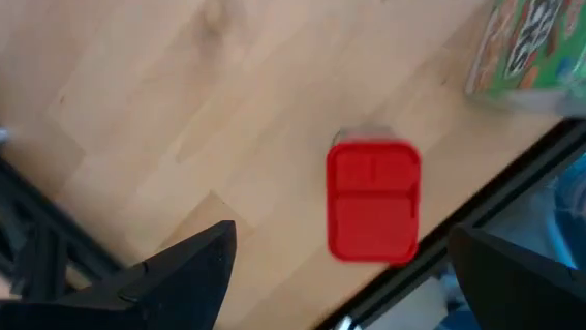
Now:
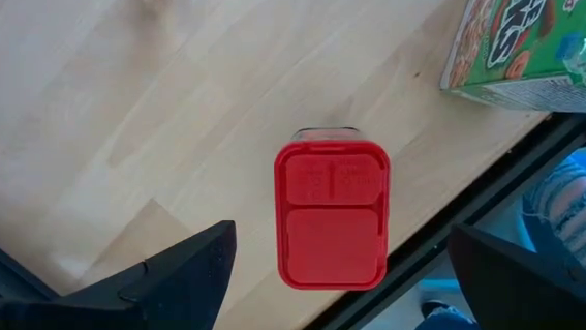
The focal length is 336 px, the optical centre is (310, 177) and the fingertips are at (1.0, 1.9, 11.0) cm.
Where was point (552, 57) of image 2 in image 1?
[553, 74]
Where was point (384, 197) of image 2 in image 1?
[417, 186]
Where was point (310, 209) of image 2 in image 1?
[355, 195]
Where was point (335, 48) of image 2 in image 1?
[371, 60]
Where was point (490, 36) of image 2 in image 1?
[508, 51]
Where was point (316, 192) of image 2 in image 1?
[361, 182]
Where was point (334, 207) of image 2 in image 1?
[375, 193]
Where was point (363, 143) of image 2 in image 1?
[399, 143]
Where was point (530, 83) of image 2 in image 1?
[538, 93]
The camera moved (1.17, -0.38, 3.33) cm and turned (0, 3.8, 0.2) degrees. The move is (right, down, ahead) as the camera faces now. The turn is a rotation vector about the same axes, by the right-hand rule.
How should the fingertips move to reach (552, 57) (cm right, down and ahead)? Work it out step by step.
Same point in image 1: (553, 74)
Lens distortion: small
Without the rotation = (553, 74) rotated by (0, -3.8, -0.2) degrees = (520, 78)
Shift in x = 520 - 552 = -32 px
Pixels from centre = 520 - 310 = 210 px
Depth = (focal length × move right - pixels from centre × move ahead) / shift = (336 × 1.17 - 210 × 3.33) / (-32) = (393.12 - 699.3) / (-32) = -306.18 / (-32) = 9.6 cm
Right of the camera = (x - centre x) × depth / focal length = (552 - 310) × 9.6 / 336 = 6.9 cm
Down from the camera = (y - centre y) × depth / focal length = (57 - 177) × 9.6 / 336 = -3.4 cm
From the fingertips = (right, down, depth) - fingertips = (6.9, -3.4, 9.6) - (1.0, 1.9, 11.0) = (5.9, -5.3, -1.4) cm
Between the fingers? no
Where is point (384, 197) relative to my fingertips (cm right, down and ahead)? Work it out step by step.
Same point in image 1: (417, 186)
Lens distortion: small
Without the rotation = (417, 186) rotated by (0, -3.8, -0.2) degrees = (393, 186)
Shift in y = 186 - 197 = -11 px
Pixels from centre = 186 - 177 = 9 px
Depth = (focal length × move down - pixels from centre × move ahead) / shift = (336 × (-0.38) - 9 × 3.33) / (-11) = (-127.68 - 29.97) / (-11) = -157.65 / (-11) = 14.3 cm
Right of the camera = (x - centre x) × depth / focal length = (384 - 310) × 14.3 / 336 = 3.1 cm
Down from the camera = (y - centre y) × depth / focal length = (197 - 177) × 14.3 / 336 = 0.9 cm
From the fingertips = (right, down, depth) - fingertips = (3.1, 0.9, 14.3) - (1.0, 1.9, 11.0) = (2.1, -1.0, 3.3) cm
Between the fingers? no
